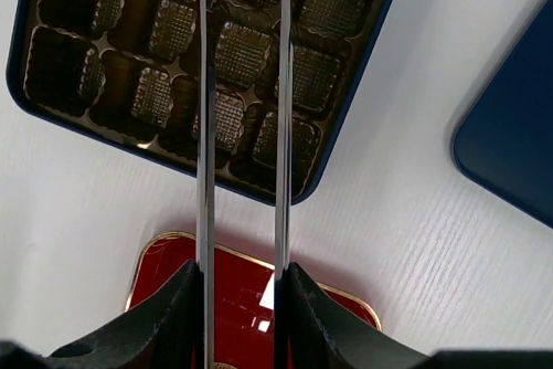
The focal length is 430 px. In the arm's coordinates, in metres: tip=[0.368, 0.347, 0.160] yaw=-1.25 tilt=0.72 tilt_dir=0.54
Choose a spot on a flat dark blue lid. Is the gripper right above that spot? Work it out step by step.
Flat dark blue lid: at (546, 143)
Where the gripper would land: (286, 210)
Gap right in the image ~ 0.151 m
Gap up in the image ~ 0.046 m
Image right, in the arm's axes = (cos(yaw), sin(yaw)) = (cos(-1.25), sin(-1.25)) = (0.315, -0.949)
Image up, in the arm's axes = (-sin(yaw), cos(yaw)) = (0.949, 0.315)
Move = gap right * image right + gap up * image up = 0.151 * (0.315, -0.949) + 0.046 * (0.949, 0.315) = (0.091, -0.129) m
New position = tip + move = (0.368, 0.347) + (0.091, -0.129) = (0.459, 0.218) m
Length of the move = sqrt(0.091**2 + (-0.129)**2) = 0.158 m
Lined up (within 0.02 m)? 0.158 >= 0.02, so no
